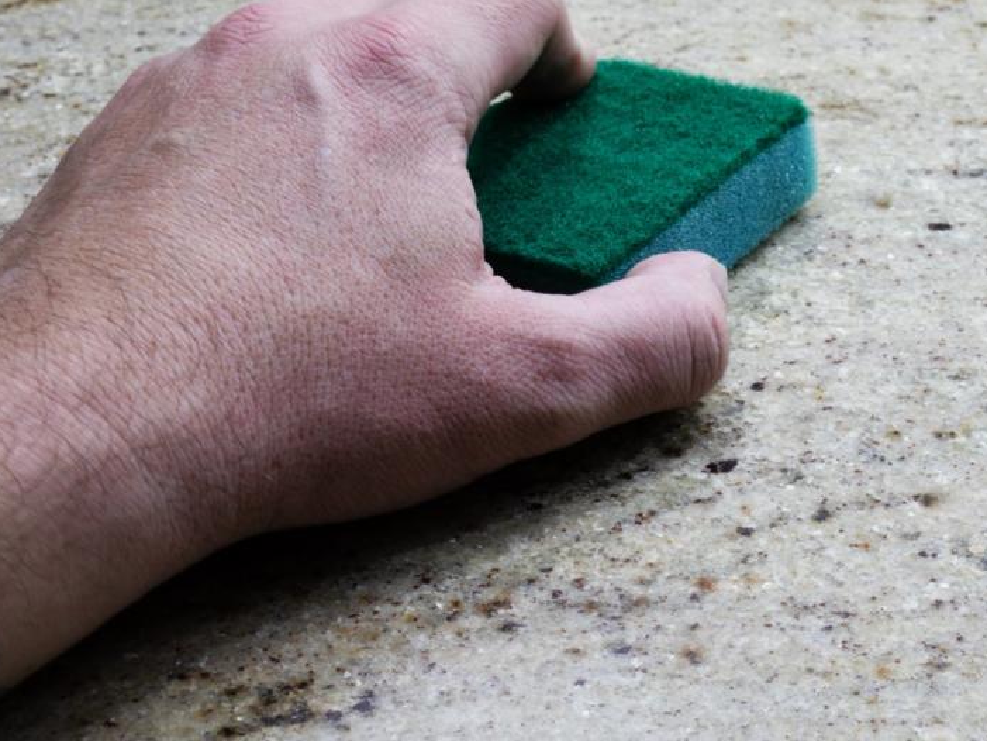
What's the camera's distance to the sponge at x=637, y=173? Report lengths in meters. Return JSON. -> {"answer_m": 0.53}
